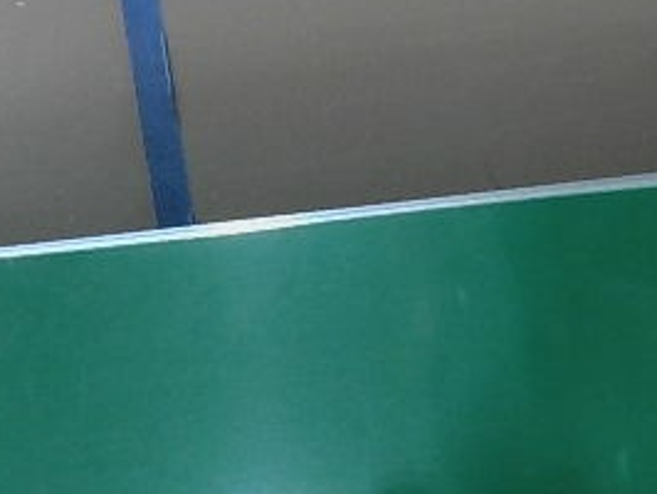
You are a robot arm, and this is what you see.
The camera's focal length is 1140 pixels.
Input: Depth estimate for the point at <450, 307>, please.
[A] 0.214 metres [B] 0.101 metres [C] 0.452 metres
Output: A
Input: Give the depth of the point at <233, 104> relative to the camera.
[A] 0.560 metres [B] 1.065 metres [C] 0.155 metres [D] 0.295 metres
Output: D
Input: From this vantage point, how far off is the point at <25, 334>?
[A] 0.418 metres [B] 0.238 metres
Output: B
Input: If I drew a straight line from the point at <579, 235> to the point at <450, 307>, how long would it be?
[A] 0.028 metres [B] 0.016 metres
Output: A
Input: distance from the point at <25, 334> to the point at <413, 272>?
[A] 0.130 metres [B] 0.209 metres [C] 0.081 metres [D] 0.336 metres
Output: C
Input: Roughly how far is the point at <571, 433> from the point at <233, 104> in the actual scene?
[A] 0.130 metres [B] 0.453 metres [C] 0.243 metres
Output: A
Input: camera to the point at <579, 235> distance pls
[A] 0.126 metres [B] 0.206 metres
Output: B
